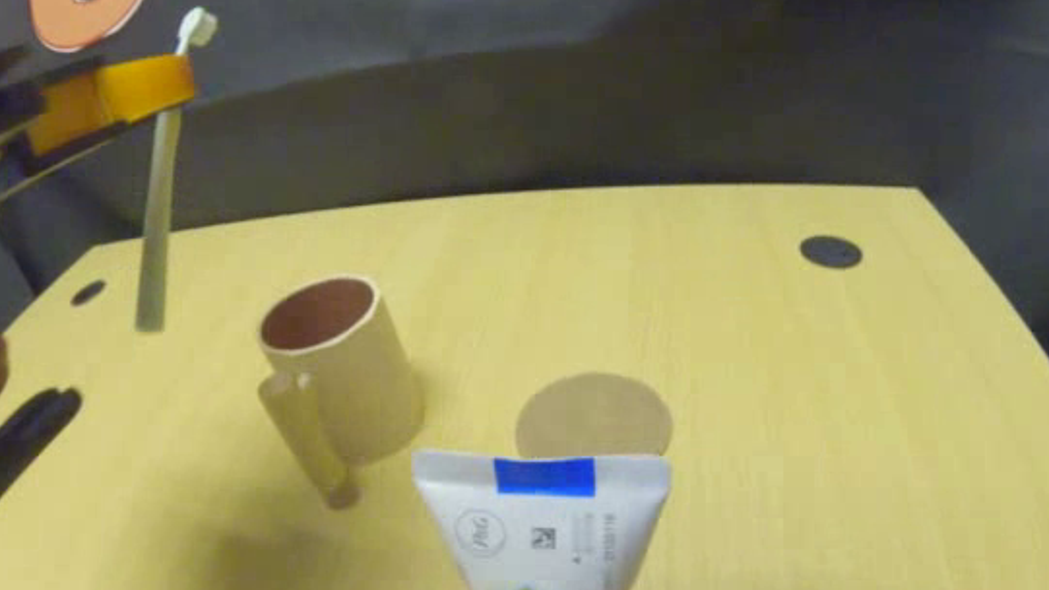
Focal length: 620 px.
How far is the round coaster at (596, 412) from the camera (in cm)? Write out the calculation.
Real size ~ 8.9 cm
Edge pixels: (520, 414), (671, 414)
Size in the image = 671 - 520 = 151 px
Distance from the camera = focal length * real size / size in the image = 620 * 8.9 / 151 = 36.5 cm
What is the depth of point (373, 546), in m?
0.302
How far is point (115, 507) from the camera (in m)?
0.325
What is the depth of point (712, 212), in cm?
54.6
